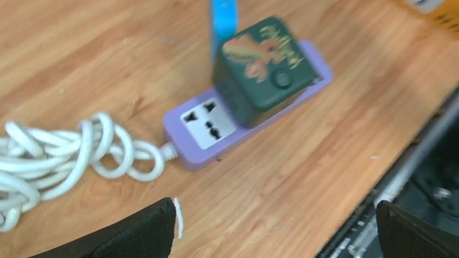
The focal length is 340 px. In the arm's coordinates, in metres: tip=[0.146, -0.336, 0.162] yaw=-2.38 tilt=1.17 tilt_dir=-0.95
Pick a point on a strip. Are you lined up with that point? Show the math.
Strip: pixel (200, 131)
Going straight down, the gripper lands at: (222, 232)
Offset right in the picture ≈ -0.027 m
Offset up in the picture ≈ 0.077 m
Picture right, in the arm's axes = (cos(yaw), sin(yaw)) = (cos(-2.38), sin(-2.38)) = (-0.724, -0.690)
Picture up, in the arm's axes = (-sin(yaw), cos(yaw)) = (0.690, -0.724)
Move = offset right × picture right + offset up × picture up = -0.027 × (-0.724, -0.690) + 0.077 × (0.690, -0.724) = (0.073, -0.037) m
New position = tip + move = (0.146, -0.336) + (0.073, -0.037) = (0.219, -0.373) m
Length of the move = √(0.073² + (-0.037)²) = 0.082 m
Lined up (within 0.02 m)? 0.082 ≥ 0.02, so no
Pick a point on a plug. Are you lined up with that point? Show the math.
Plug: pixel (266, 68)
Going straight down, the gripper lands at: (222, 232)
Offset right in the picture ≈ 0.011 m
Offset up in the picture ≈ 0.106 m
Picture right, in the arm's axes = (cos(yaw), sin(yaw)) = (cos(-2.38), sin(-2.38)) = (-0.724, -0.690)
Picture up, in the arm's axes = (-sin(yaw), cos(yaw)) = (0.690, -0.724)
Move = offset right × picture right + offset up × picture up = 0.011 × (-0.724, -0.690) + 0.106 × (0.690, -0.724) = (0.065, -0.084) m
New position = tip + move = (0.146, -0.336) + (0.065, -0.084) = (0.211, -0.420) m
Length of the move = √(0.065² + (-0.084)²) = 0.106 m
Lined up (within 0.02 m)? 0.106 ≥ 0.02, so no
